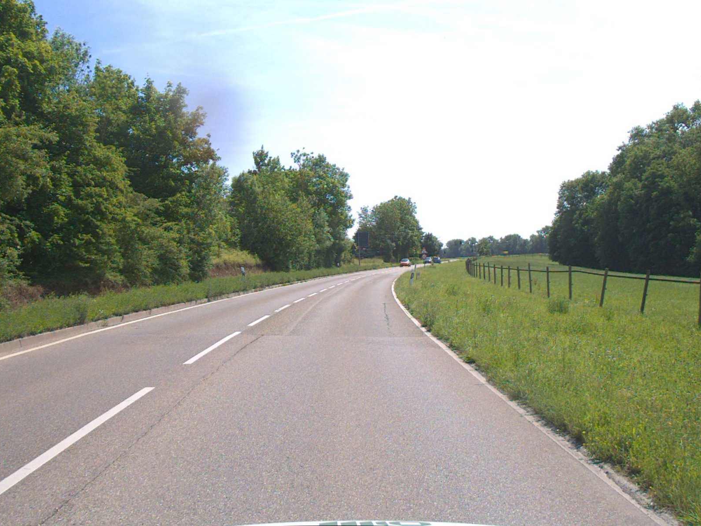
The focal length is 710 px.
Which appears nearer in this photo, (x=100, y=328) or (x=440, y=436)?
(x=440, y=436)

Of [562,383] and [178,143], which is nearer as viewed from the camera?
[562,383]

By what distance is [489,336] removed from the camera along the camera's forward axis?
11.7 metres

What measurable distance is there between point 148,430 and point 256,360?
13.9 ft

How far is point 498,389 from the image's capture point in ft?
27.4

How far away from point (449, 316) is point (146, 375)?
7.64 m

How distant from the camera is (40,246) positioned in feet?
78.4

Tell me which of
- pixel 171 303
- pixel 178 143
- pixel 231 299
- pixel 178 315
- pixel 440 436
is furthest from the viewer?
pixel 178 143

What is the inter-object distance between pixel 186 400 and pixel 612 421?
4.23 meters

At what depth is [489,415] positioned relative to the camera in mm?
6905

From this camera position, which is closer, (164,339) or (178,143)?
(164,339)

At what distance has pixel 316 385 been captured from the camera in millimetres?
8414

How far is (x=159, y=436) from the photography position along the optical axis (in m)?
6.00

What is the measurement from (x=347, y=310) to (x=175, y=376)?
1192 centimetres

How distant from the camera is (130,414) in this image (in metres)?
6.78

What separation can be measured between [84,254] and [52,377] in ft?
56.4

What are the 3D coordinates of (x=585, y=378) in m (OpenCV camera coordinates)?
(2.50, 1.18, 7.59)

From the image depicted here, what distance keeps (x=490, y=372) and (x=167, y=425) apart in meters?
4.66

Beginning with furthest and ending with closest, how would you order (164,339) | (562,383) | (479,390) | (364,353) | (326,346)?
(164,339) > (326,346) > (364,353) > (479,390) > (562,383)

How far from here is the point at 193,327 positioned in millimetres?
15473

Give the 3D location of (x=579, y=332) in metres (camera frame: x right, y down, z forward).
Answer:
(4.36, 1.26, 13.53)

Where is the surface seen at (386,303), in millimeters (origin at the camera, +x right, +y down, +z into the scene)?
(1236, 1321, 24479)

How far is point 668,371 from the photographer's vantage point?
9.15m
